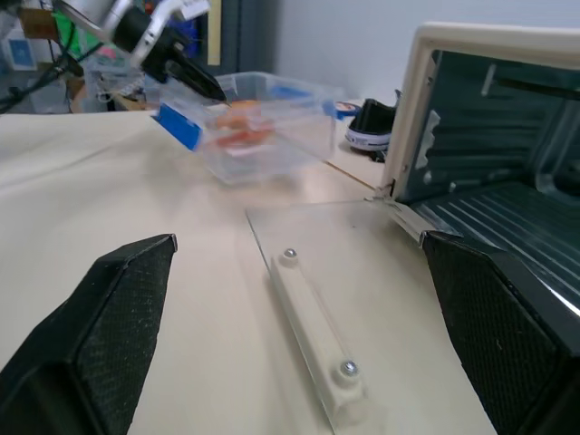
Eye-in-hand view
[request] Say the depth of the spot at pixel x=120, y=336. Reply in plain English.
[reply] The distance between the lens and the spot at pixel x=120, y=336 is 6.7 cm.
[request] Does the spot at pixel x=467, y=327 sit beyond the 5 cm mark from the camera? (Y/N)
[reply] Y
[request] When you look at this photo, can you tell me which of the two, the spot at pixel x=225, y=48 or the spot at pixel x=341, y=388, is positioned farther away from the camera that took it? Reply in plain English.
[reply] Between the spot at pixel x=225, y=48 and the spot at pixel x=341, y=388, the object deeper in the scene is the spot at pixel x=225, y=48.
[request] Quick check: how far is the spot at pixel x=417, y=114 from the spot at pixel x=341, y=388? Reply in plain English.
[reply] The 3D distance between the spot at pixel x=417, y=114 and the spot at pixel x=341, y=388 comes to 23.5 cm.
